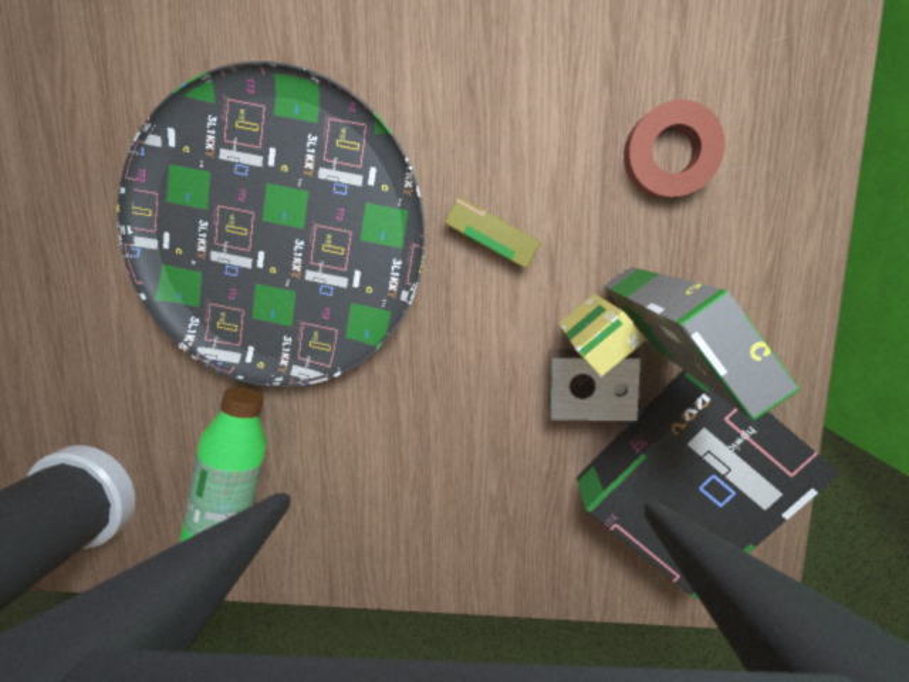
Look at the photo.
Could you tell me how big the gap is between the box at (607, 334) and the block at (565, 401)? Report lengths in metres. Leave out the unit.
0.004
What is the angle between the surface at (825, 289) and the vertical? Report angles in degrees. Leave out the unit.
90
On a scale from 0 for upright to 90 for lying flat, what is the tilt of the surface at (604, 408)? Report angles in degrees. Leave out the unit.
90
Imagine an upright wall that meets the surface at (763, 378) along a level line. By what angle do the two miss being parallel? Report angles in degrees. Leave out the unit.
90
